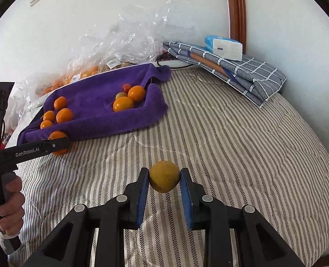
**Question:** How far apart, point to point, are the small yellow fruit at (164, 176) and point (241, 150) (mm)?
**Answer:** 117 millimetres

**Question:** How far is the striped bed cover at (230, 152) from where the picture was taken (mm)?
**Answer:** 166 millimetres

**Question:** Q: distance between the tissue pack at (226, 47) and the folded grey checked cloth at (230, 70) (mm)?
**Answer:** 130 millimetres

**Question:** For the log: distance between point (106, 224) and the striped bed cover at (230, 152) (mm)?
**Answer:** 160 millimetres

